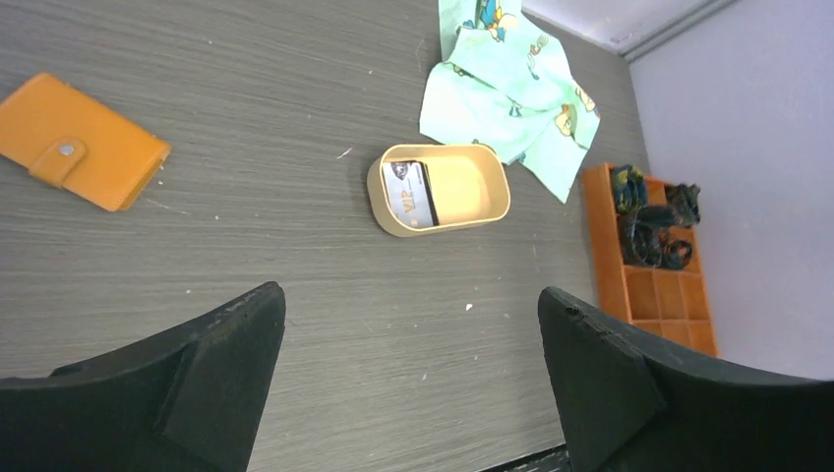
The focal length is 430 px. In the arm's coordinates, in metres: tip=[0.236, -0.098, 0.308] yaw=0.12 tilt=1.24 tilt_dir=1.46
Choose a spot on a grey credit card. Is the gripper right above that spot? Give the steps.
Grey credit card: at (406, 177)
Going straight down, the gripper lands at: (238, 338)
Error right in the image ≈ 0.164 m
Error up in the image ≈ 0.193 m
Image right, in the arm's axes = (cos(yaw), sin(yaw)) = (cos(0.12), sin(0.12)) = (0.993, 0.120)
Image up, in the arm's axes = (-sin(yaw), cos(yaw)) = (-0.120, 0.993)
Move = error right × image right + error up × image up = 0.164 × (0.993, 0.120) + 0.193 × (-0.120, 0.993) = (0.140, 0.211) m
Goal = tip + move = (0.236, -0.098) + (0.140, 0.211) = (0.376, 0.113) m
Length of the move = √(0.140² + 0.211²) = 0.253 m
Lined up (within 0.02 m)? 0.253 ≥ 0.02, so no
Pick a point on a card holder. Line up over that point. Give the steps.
Card holder: at (85, 149)
Going straight down, the gripper lands at: (238, 338)
Error right in the image ≈ -0.138 m
Error up in the image ≈ 0.141 m
Image right, in the arm's axes = (cos(yaw), sin(yaw)) = (cos(0.12), sin(0.12)) = (0.993, 0.120)
Image up, in the arm's axes = (-sin(yaw), cos(yaw)) = (-0.120, 0.993)
Move = error right × image right + error up × image up = -0.138 × (0.993, 0.120) + 0.141 × (-0.120, 0.993) = (-0.154, 0.123) m
Goal = tip + move = (0.236, -0.098) + (-0.154, 0.123) = (0.082, 0.025) m
Length of the move = √((-0.154)² + 0.123²) = 0.197 m
Lined up before moving (within 0.02 m)? 0.197 ≥ 0.02, so no
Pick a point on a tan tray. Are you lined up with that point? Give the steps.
Tan tray: at (467, 179)
Going straight down, the gripper lands at: (238, 338)
Error right in the image ≈ 0.265 m
Error up in the image ≈ 0.218 m
Image right, in the arm's axes = (cos(yaw), sin(yaw)) = (cos(0.12), sin(0.12)) = (0.993, 0.120)
Image up, in the arm's axes = (-sin(yaw), cos(yaw)) = (-0.120, 0.993)
Move = error right × image right + error up × image up = 0.265 × (0.993, 0.120) + 0.218 × (-0.120, 0.993) = (0.237, 0.248) m
Goal = tip + move = (0.236, -0.098) + (0.237, 0.248) = (0.473, 0.150) m
Length of the move = √(0.237² + 0.248²) = 0.343 m
Lined up (within 0.02 m)? 0.343 ≥ 0.02, so no
